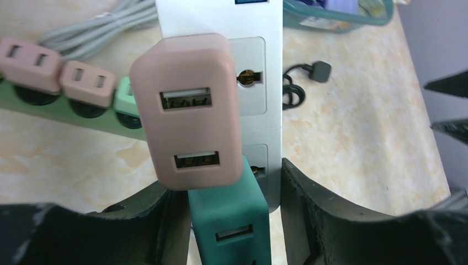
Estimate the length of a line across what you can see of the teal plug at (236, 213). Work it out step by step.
True span ≈ 2.7 cm
Opposite edges: (192, 220), (268, 209)
Span in pixels = sqrt((268 - 192)^2 + (220 - 209)^2) = 77 px
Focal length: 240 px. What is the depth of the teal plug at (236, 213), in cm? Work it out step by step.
Depth = focal length * true span / span in pixels = 240 * 2.7 / 77 = 8.4 cm
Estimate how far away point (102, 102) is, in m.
0.231
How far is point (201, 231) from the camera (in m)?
0.083
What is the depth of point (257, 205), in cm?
8.5
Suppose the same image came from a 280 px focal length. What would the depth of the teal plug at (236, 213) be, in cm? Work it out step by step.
Depth = focal length * true span / span in pixels = 280 * 2.7 / 77 = 9.8 cm
